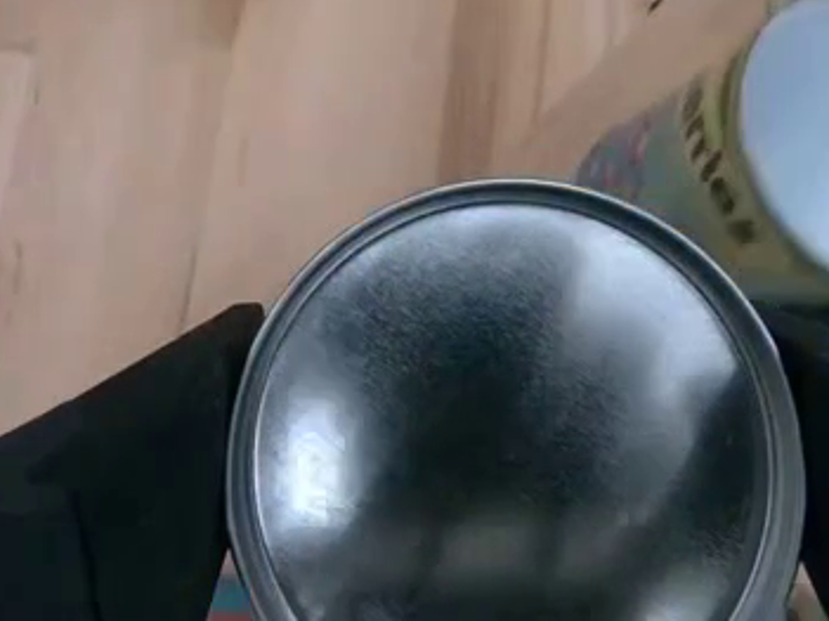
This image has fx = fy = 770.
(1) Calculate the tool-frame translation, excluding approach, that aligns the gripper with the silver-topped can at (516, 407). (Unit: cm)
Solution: 0.0 right, then 0.7 down
